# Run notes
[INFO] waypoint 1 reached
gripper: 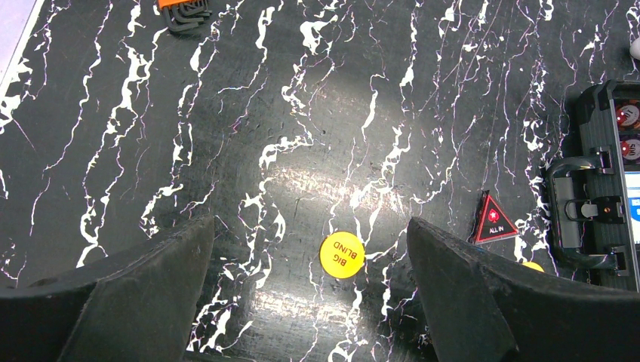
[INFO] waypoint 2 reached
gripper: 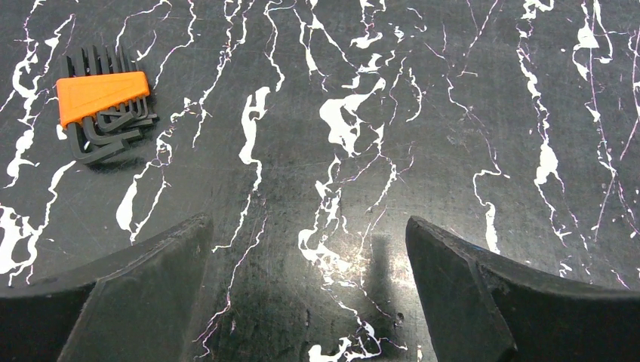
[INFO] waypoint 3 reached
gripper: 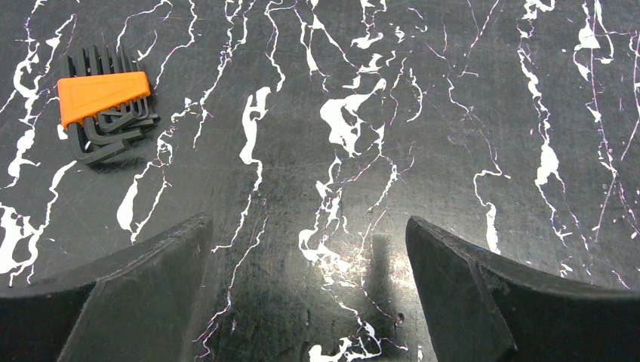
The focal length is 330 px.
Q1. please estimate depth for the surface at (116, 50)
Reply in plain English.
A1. 8.1 inches.

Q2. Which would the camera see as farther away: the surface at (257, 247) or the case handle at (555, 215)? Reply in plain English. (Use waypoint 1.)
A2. The case handle at (555, 215), it's more distant.

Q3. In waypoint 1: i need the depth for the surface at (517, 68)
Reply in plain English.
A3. About 16.9 inches from the camera.

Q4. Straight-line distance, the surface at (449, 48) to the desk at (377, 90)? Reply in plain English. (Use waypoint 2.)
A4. About 2.5 inches.

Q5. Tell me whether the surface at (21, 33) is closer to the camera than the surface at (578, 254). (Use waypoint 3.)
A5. no

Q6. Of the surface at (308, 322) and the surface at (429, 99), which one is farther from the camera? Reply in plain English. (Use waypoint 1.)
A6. It's the surface at (429, 99).

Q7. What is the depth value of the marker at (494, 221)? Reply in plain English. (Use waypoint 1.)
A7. It's roughly 15.3 inches from the lens.

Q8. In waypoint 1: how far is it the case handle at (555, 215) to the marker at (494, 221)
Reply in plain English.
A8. roughly 3.4 inches

